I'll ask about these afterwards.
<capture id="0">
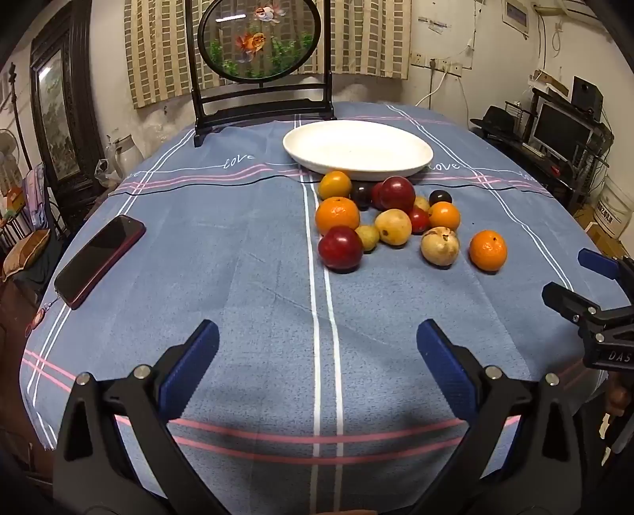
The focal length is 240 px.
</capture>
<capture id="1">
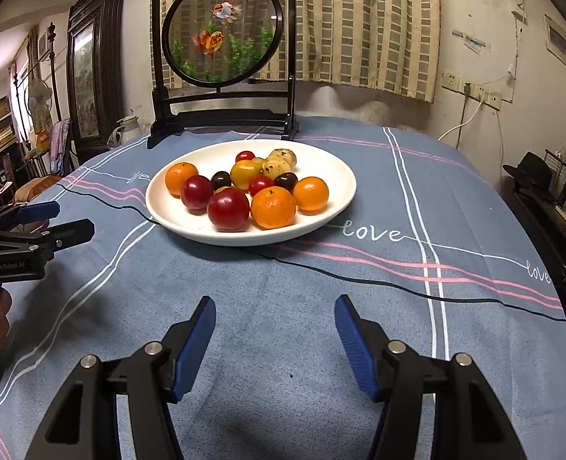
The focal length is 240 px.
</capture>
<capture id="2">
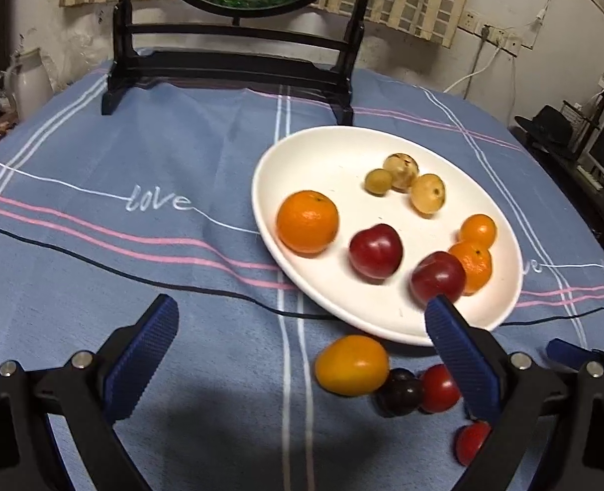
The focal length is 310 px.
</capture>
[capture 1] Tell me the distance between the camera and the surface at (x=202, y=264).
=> 8.3 inches.
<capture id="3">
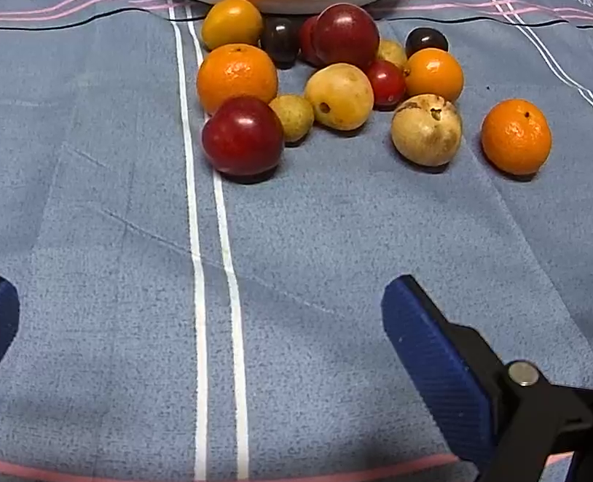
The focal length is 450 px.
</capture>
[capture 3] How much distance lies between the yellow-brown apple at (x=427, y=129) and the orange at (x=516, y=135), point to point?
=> 2.2 inches.
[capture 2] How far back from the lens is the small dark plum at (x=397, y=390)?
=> 6.0 inches.
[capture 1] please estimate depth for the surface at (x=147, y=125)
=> 51.7 inches.
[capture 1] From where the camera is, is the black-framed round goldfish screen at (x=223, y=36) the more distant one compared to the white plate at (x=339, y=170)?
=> Yes.
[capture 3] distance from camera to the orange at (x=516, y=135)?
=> 8.8 inches.
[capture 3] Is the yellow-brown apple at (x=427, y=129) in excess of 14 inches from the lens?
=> No.
